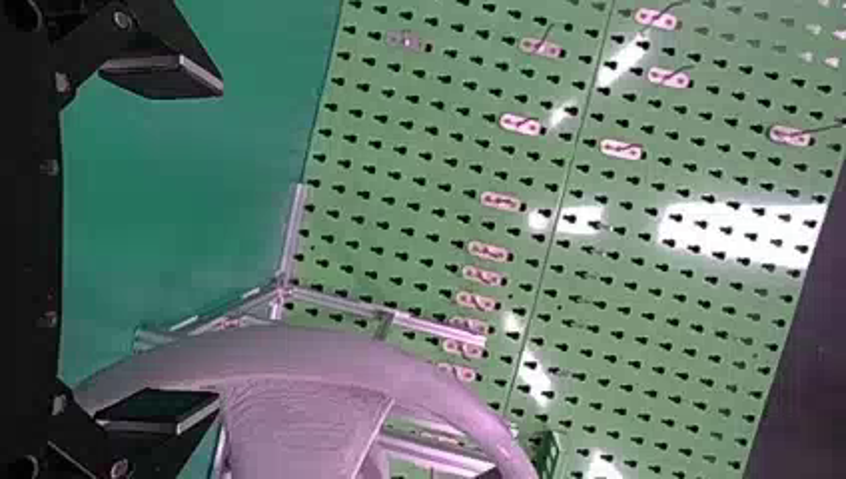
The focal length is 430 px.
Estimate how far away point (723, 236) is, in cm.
81.7
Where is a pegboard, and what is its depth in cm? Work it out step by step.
Pixel: (633, 248)
Edges: (302, 239), (815, 239)
Size in pixels = 815 − 302 = 513 px
Real size ≈ 98.6 cm
Depth = focal length × real size / size in pixels = 430 × 98.6 / 513 = 82.6 cm
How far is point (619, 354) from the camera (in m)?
0.840
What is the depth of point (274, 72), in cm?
60.6
